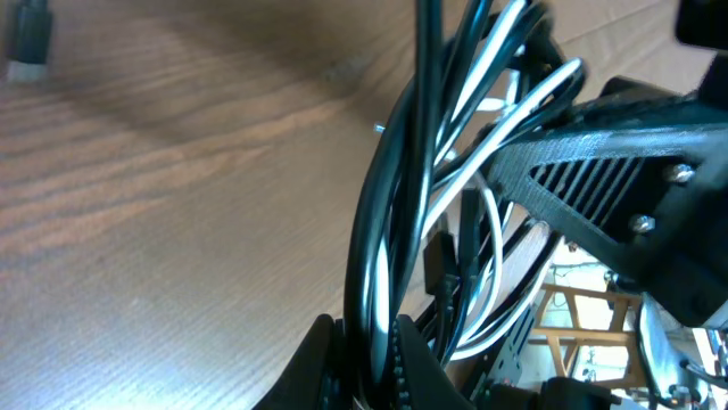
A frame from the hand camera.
The distance between the camera and the spot at (173, 384) comes out to 10.4 in.
From the viewpoint of this photo, the spot at (238, 308) is 11.9 in away.
The spot at (522, 320) and the spot at (411, 158) are 23.4 in apart.
The spot at (79, 227) is farther from the camera than the spot at (535, 98) by 4.5 in.
